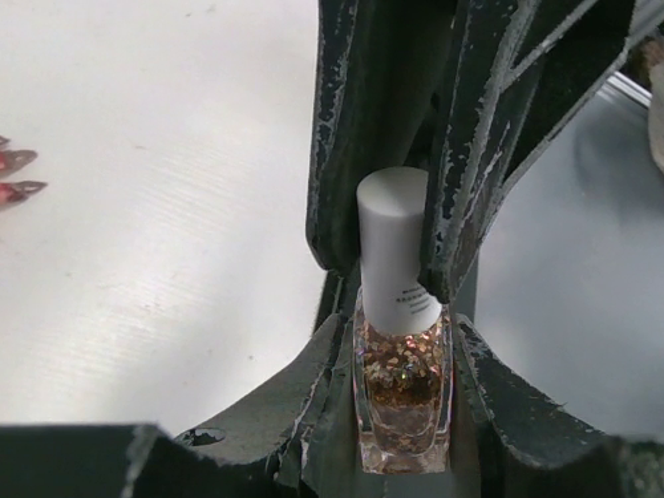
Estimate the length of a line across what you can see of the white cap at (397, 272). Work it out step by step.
Physical size ≈ 3.3 cm
Edge pixels: (388, 167), (403, 334)
Size in pixels = √((403 − 388)² + (334 − 167)²) = 168 px
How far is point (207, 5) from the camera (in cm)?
53.4
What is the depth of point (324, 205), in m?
0.10
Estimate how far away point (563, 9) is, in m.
0.11
